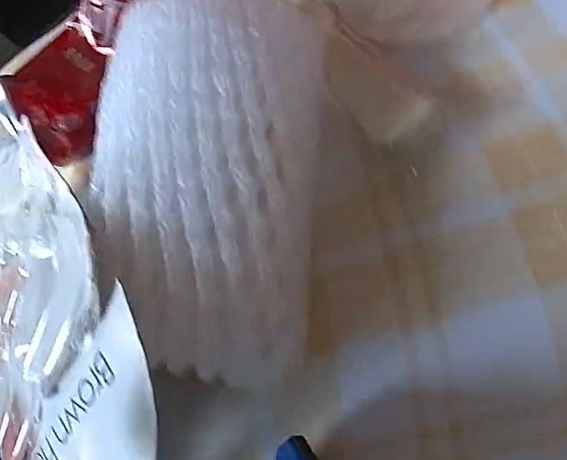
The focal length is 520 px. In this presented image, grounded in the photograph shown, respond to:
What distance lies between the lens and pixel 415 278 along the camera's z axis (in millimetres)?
137

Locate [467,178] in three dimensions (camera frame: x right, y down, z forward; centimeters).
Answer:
(5.4, -1.6, 14.5)

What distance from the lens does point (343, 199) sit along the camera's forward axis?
0.161 meters

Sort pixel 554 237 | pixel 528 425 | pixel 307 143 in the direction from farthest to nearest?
pixel 307 143, pixel 554 237, pixel 528 425

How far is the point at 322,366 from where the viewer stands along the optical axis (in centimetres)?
13.5

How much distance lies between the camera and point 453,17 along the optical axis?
181 millimetres

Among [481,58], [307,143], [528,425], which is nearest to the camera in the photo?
[528,425]

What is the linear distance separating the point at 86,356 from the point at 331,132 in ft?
0.356

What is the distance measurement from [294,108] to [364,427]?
8.6 centimetres

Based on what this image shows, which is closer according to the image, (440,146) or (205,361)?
(205,361)

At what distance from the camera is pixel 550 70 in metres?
0.150

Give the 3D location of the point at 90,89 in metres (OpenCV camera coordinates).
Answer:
(-0.085, -0.068, 0.226)

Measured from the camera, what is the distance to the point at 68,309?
124mm

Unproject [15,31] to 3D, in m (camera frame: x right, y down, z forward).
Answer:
(-0.960, -0.807, 1.724)

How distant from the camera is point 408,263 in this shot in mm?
140

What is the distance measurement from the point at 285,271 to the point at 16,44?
2041 mm

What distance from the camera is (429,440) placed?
0.369ft

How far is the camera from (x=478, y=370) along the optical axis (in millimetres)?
116

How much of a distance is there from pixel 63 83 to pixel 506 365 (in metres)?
0.216

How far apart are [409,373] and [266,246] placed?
0.047m

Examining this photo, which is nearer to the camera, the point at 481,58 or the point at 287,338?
the point at 287,338

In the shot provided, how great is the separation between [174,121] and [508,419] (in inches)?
4.39
